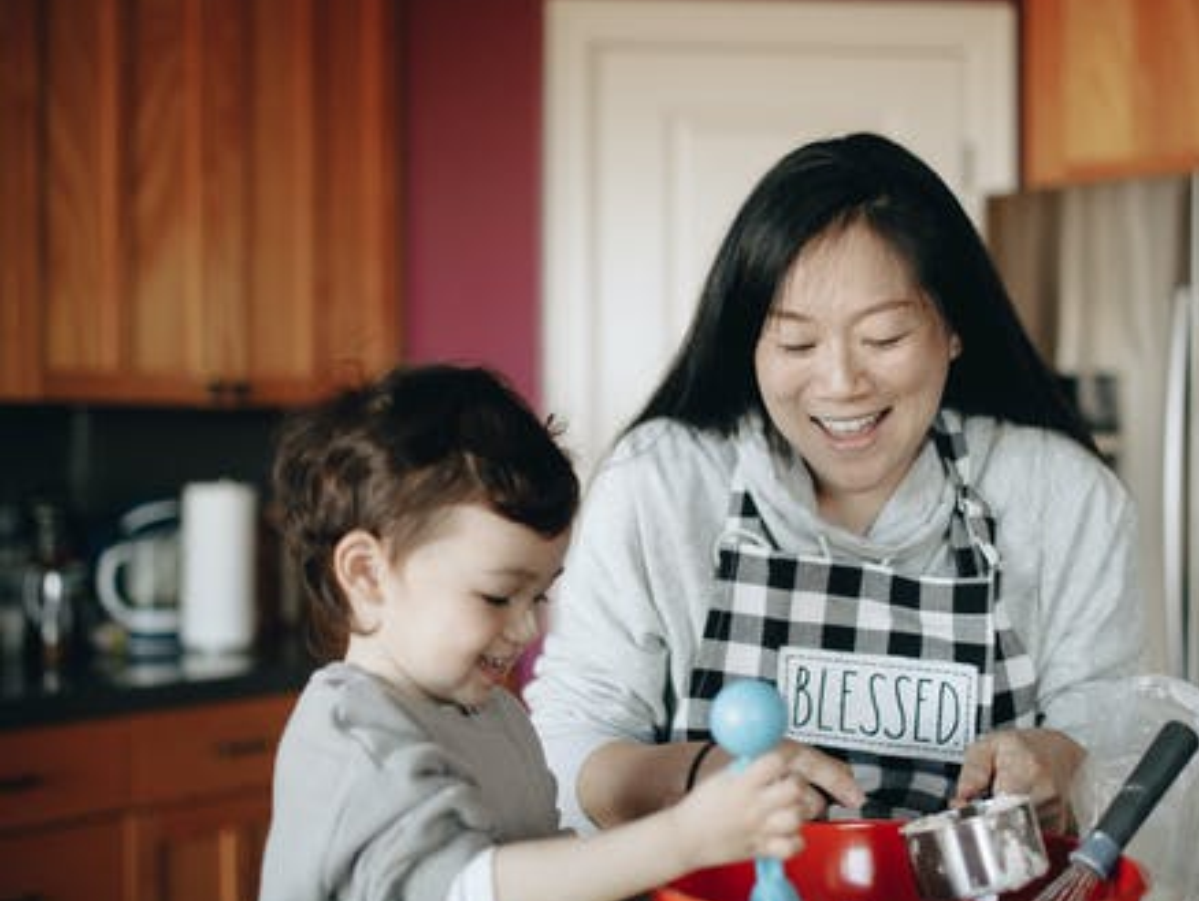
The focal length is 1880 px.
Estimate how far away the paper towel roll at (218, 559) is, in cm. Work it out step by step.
Edge pixels: (219, 480), (217, 659)
Physical span ≈ 33.7 cm
Span in the image = √((219 - 217)² + (659 - 480)²) = 179 px
Distance = focal length × physical span / span in the image = 1880 × 33.7 / 179 = 353.9 cm
